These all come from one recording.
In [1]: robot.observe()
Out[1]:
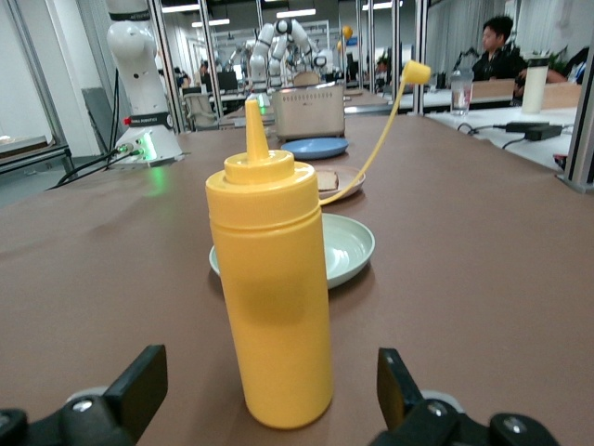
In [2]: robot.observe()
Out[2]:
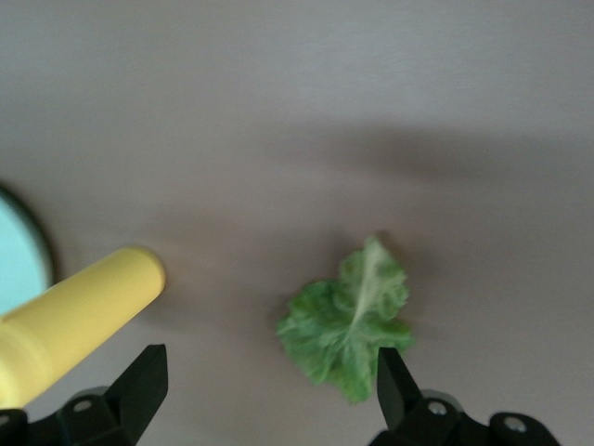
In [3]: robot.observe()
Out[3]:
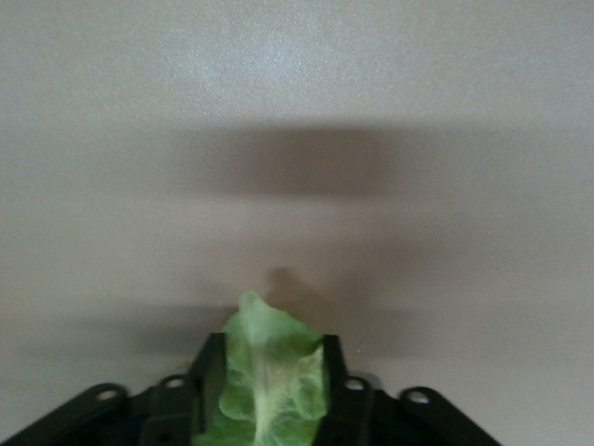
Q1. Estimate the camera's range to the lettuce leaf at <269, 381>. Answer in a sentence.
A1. From the lens, the lettuce leaf at <269, 381> is about 151 millimetres away.

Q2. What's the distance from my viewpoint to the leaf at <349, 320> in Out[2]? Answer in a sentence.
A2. The leaf at <349, 320> in Out[2] appears at a camera distance of 318 millimetres.

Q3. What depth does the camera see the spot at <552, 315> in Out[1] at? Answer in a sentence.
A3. The camera is separated from the spot at <552, 315> in Out[1] by 312 millimetres.

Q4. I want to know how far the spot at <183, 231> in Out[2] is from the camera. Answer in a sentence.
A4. The distance from the camera to the spot at <183, 231> in Out[2] comes out to 348 millimetres.

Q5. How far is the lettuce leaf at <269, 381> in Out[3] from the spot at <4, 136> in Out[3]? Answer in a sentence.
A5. As the crow flies, the lettuce leaf at <269, 381> in Out[3] to the spot at <4, 136> in Out[3] is 153 millimetres.

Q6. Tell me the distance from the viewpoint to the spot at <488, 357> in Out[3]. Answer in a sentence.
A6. From the lens, the spot at <488, 357> in Out[3] is about 174 millimetres away.

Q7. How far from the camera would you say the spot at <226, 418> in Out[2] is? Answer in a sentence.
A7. From the lens, the spot at <226, 418> in Out[2] is about 414 millimetres away.

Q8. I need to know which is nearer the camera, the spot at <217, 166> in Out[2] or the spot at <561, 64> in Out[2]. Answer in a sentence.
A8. Looking at the spot at <217, 166> in Out[2] and the spot at <561, 64> in Out[2], what sits nearer the lens is the spot at <561, 64> in Out[2].

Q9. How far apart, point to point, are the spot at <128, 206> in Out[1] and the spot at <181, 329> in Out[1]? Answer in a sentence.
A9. From the spot at <128, 206> in Out[1] to the spot at <181, 329> in Out[1] it is 463 millimetres.

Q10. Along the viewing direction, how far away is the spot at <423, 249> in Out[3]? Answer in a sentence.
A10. Looking through the camera, the spot at <423, 249> in Out[3] is about 160 millimetres away.

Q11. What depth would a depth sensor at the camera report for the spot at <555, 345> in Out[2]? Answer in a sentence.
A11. From where the picture was taken, the spot at <555, 345> in Out[2] is about 291 millimetres away.

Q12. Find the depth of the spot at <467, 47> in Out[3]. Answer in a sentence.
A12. The distance from the camera to the spot at <467, 47> in Out[3] is 136 millimetres.

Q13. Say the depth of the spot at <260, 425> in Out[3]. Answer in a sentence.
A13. Seen from the camera, the spot at <260, 425> in Out[3] lies at a depth of 160 millimetres.

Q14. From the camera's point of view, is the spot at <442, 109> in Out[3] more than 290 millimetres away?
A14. nope

